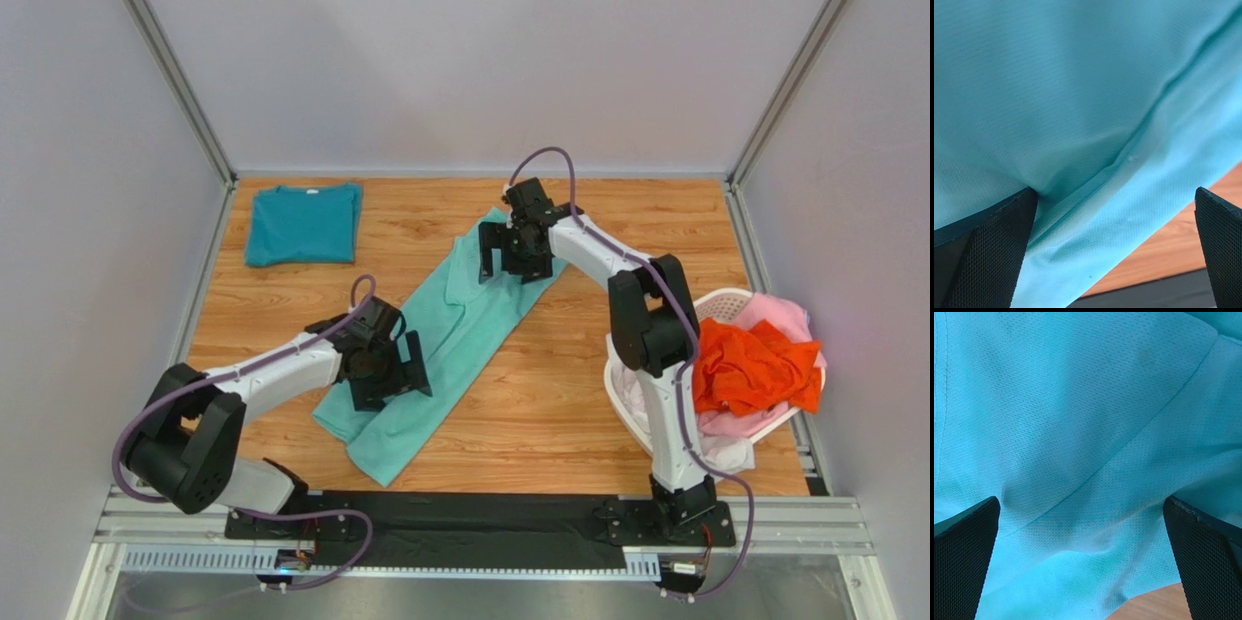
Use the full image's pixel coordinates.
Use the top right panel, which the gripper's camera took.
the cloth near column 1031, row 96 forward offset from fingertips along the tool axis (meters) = 0.013
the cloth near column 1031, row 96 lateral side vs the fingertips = left
